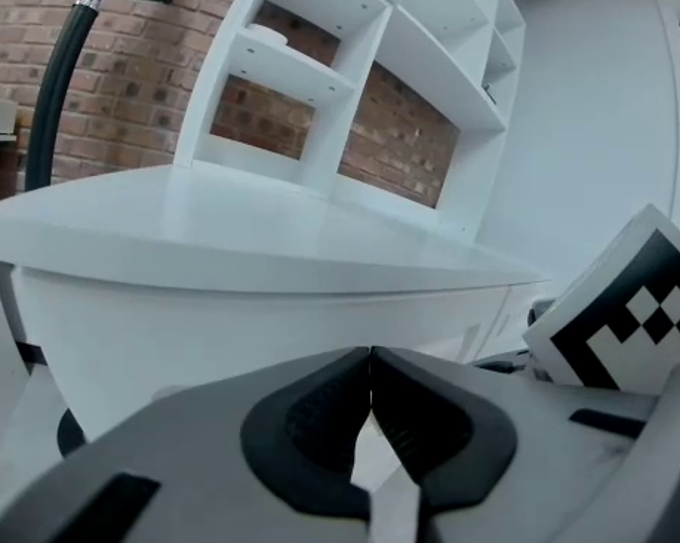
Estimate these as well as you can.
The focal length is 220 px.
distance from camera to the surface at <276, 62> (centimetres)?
About 33.4 cm
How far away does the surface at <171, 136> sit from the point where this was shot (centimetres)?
About 49.3 cm
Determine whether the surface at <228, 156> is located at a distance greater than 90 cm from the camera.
No
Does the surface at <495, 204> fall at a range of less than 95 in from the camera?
Yes
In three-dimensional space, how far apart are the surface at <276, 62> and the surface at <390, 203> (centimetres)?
About 64.5 cm
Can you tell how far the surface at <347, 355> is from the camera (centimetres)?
About 10.1 cm
